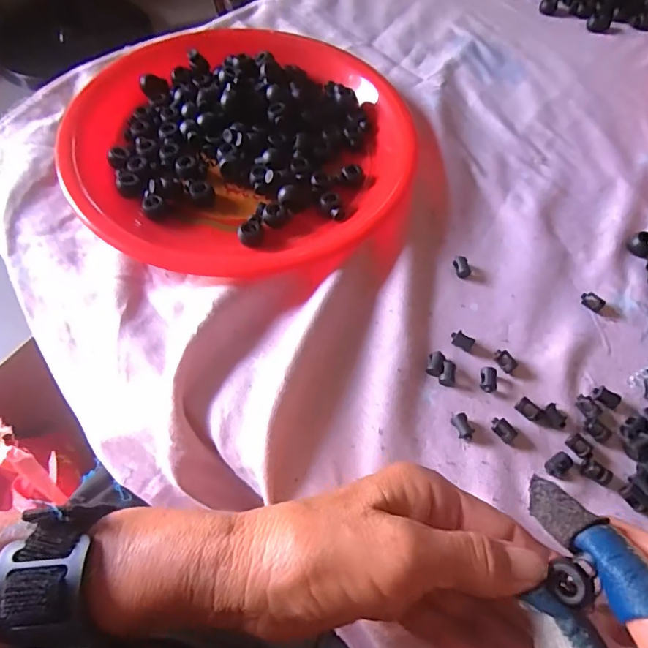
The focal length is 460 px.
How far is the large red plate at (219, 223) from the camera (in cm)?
35.3
